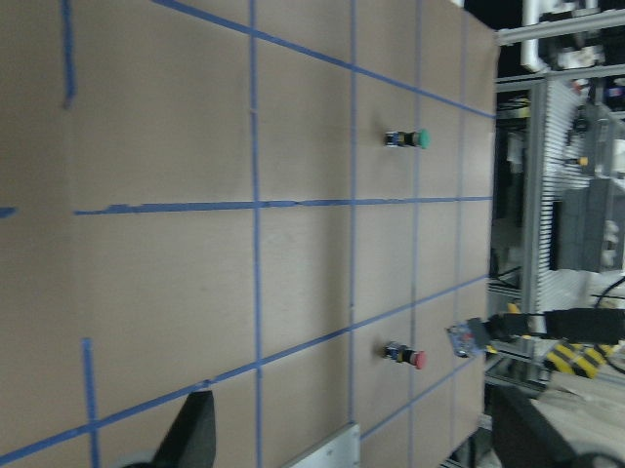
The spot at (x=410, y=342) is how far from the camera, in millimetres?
about 877 millimetres
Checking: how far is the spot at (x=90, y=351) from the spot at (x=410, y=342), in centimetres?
about 58.6 centimetres
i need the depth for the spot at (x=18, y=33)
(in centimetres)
about 40.9 centimetres
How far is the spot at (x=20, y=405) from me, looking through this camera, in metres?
about 0.442 metres
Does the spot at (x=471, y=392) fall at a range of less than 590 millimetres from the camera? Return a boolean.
false
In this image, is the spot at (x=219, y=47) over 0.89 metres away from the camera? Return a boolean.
false
